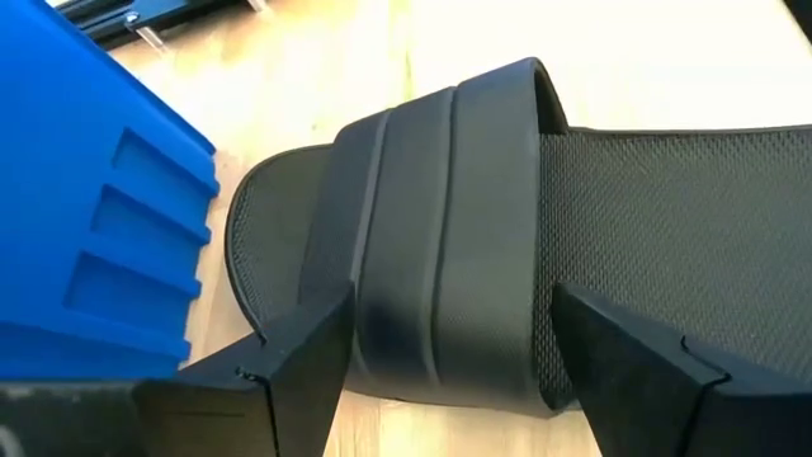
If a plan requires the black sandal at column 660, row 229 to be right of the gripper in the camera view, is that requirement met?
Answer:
Yes.
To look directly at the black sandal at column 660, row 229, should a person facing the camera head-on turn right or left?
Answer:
Left.
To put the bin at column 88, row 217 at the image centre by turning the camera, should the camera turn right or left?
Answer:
Left.
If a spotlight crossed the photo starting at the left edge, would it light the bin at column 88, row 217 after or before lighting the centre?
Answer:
Before.
